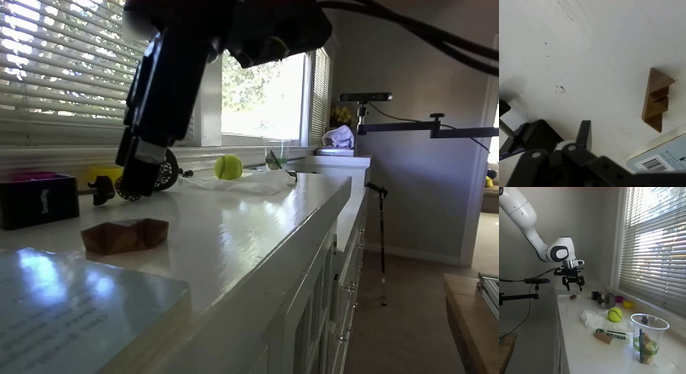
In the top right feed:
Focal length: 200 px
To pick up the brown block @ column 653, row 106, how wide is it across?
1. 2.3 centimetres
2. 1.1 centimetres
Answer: 1
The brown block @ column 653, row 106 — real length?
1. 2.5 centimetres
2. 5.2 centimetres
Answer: 2
